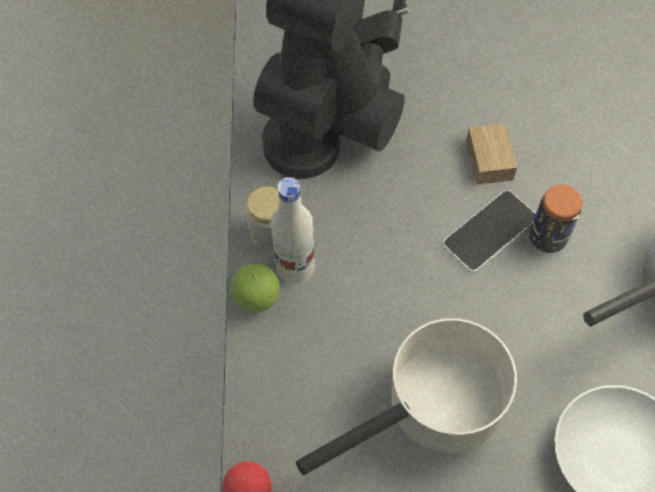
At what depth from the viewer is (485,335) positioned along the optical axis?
134.4cm

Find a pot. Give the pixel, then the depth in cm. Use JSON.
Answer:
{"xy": [440, 390], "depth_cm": 138.4}

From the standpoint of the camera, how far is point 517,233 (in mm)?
1505

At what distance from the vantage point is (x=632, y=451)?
4.388 ft

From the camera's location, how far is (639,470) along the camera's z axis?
1.324 m

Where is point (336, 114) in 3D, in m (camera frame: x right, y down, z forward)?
(0.014, -0.205, 1.496)

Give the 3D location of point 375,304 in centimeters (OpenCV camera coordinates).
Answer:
(7.4, 8.9, 145.6)

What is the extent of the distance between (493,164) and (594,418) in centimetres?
43.3

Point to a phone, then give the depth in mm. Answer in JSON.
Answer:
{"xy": [489, 231], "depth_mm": 1507}

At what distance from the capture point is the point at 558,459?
1.296m

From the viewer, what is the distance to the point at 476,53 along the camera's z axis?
5.540 feet

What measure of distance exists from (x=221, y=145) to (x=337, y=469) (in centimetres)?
130.9

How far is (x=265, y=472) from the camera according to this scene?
1286mm

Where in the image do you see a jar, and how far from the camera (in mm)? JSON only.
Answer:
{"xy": [556, 217], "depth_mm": 1406}

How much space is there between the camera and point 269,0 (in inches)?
53.04
